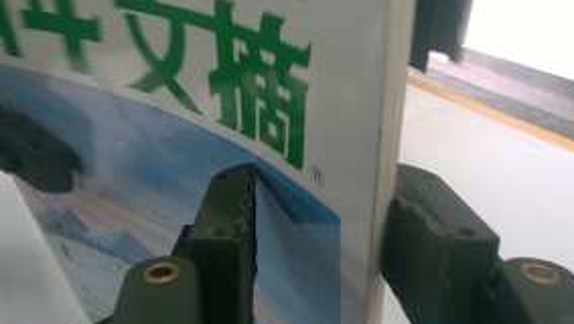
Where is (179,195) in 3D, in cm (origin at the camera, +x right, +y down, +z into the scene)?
(-3.4, 1.1, 14.0)

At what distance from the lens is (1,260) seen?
0.333 metres

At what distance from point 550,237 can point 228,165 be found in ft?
0.961

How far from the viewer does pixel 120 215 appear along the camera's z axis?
0.577 feet

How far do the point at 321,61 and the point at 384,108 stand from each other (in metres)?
0.014

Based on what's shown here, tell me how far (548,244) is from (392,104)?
0.963ft

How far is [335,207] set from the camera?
90 millimetres

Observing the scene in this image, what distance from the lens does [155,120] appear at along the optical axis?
123mm

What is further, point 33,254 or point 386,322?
point 33,254

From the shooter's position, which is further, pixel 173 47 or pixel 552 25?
pixel 552 25

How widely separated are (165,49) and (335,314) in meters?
0.073

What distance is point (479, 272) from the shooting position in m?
0.072

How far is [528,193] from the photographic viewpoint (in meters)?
0.352

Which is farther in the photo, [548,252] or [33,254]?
[33,254]

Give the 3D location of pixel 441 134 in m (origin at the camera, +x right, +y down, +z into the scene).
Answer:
(0.150, -0.026, 0.430)

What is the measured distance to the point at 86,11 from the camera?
0.374 feet

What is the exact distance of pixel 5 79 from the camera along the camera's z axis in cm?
17.0

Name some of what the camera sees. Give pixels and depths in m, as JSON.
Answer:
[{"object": "cover", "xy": [161, 84], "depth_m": 0.110}]
